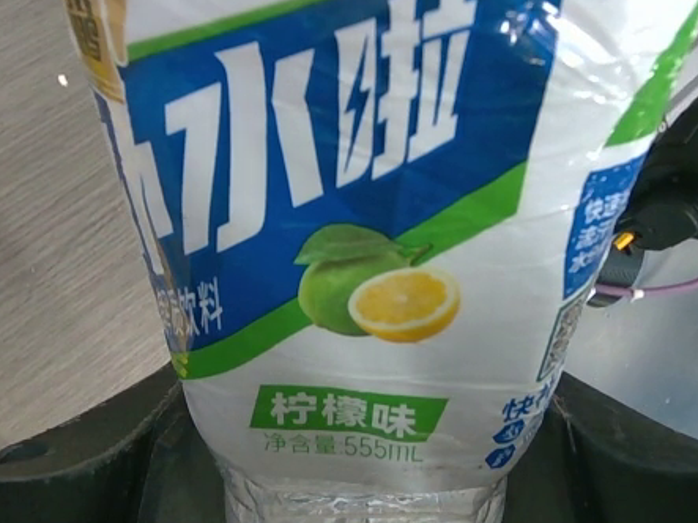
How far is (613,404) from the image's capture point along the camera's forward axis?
0.093m

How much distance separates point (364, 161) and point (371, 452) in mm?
43

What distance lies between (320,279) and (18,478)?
0.107ft

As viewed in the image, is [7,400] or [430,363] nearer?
[430,363]

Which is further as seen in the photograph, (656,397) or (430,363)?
(656,397)

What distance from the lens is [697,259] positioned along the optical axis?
53.6 cm

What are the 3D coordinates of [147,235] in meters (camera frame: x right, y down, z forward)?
(-0.021, -0.003, 0.065)

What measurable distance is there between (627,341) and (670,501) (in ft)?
1.642

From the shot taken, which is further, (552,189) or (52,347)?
(52,347)

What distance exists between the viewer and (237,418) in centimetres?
8.2

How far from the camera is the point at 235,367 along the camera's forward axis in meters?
0.074

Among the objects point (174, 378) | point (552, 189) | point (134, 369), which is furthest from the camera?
point (134, 369)

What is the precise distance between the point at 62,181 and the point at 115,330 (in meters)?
0.079

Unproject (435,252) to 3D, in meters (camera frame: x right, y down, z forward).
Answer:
(0.009, -0.001, 0.061)

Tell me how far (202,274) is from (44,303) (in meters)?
0.278

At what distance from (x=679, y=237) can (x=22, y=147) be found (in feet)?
1.159

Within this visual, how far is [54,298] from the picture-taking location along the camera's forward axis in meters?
0.310

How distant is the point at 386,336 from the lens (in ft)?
0.223

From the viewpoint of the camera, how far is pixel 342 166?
5.6 cm

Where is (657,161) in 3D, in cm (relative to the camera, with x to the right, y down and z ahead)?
(17.7, -5.7, 34.5)

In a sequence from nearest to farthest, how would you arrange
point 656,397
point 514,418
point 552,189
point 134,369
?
point 552,189, point 514,418, point 134,369, point 656,397

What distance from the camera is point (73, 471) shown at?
0.064m

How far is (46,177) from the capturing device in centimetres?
30.2
